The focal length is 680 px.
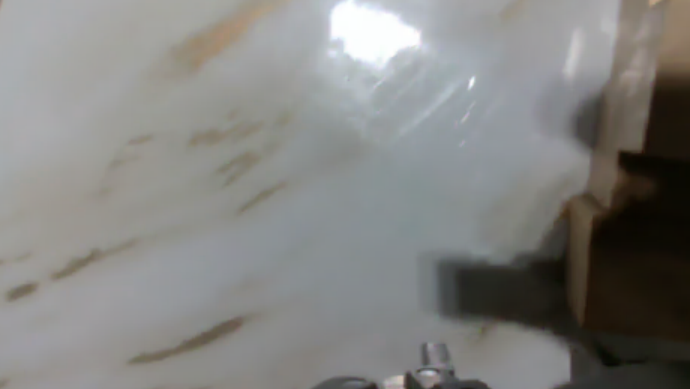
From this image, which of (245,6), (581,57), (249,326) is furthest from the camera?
(249,326)

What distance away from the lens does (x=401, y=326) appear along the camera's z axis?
1.083ft

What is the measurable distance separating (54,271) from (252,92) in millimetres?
140

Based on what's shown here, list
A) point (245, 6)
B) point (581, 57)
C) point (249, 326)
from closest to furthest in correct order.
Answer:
point (581, 57) → point (245, 6) → point (249, 326)

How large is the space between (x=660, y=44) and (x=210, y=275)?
0.766 feet

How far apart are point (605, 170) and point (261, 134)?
0.16 m

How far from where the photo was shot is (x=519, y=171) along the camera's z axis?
12.05 inches

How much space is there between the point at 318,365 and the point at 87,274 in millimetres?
126

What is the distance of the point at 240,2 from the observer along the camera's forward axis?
315 mm

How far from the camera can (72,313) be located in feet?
1.19

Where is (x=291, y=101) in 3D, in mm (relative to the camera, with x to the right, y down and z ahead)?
(-25, -43, 319)

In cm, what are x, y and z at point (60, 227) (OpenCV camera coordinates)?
(-14.2, 1.7, 35.3)

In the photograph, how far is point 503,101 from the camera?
0.991 ft

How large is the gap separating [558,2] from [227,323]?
220mm

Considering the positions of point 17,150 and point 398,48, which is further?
point 17,150

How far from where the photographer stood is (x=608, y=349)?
1.027 ft

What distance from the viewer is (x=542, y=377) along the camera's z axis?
0.32m

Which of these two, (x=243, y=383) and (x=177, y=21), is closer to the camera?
(x=177, y=21)

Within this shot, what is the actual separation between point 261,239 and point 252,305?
0.04m

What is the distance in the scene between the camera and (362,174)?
1.049 ft

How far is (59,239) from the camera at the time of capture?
1.163 ft

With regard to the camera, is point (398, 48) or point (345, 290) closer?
point (398, 48)

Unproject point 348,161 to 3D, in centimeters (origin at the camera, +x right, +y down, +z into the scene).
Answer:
(0.2, -1.6, 32.0)
